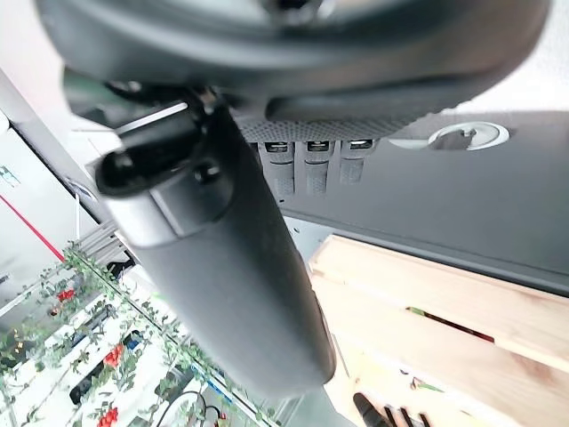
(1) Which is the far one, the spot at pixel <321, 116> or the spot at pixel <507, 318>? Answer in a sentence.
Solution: Depth comparison of the spot at pixel <321, 116> and the spot at pixel <507, 318>: the farther is the spot at pixel <507, 318>.
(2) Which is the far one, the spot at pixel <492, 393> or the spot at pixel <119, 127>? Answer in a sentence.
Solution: Depth comparison of the spot at pixel <492, 393> and the spot at pixel <119, 127>: the farther is the spot at pixel <492, 393>.
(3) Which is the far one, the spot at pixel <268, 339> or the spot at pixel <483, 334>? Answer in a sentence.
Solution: Depth comparison of the spot at pixel <268, 339> and the spot at pixel <483, 334>: the farther is the spot at pixel <483, 334>.
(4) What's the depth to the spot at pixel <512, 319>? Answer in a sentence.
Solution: From the viewpoint of this photo, the spot at pixel <512, 319> is 0.267 metres away.
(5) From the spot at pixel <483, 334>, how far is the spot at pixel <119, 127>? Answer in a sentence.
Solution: The actual distance between the spot at pixel <483, 334> and the spot at pixel <119, 127> is close to 0.344 metres.
